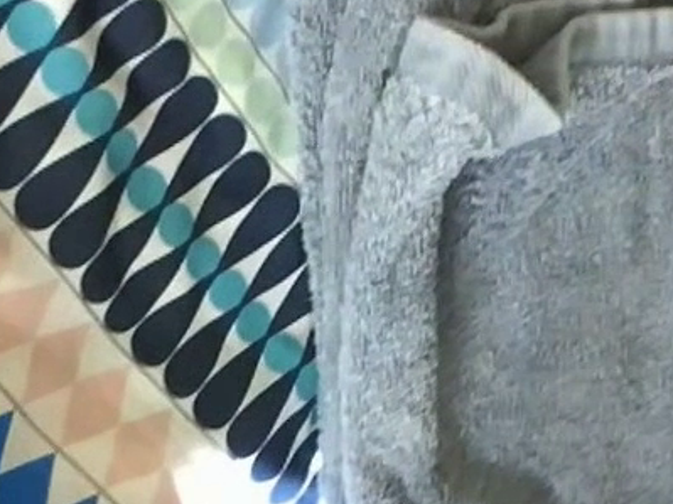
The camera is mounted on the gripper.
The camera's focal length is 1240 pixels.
Query: From this vantage point, how far off is the towel at (646,275)? I need it in centimetres.
Result: 58.7
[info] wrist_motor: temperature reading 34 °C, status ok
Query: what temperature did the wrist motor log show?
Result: 34 °c
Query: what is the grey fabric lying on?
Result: it's lying on a colorful patterned cloth with dark loops, dots and diamonds.
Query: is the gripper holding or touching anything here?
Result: no gripper can be seen in this photo, so there's no sign of it holding anything.
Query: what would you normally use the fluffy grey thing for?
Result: it looks like a towel, so it's for drying things off.
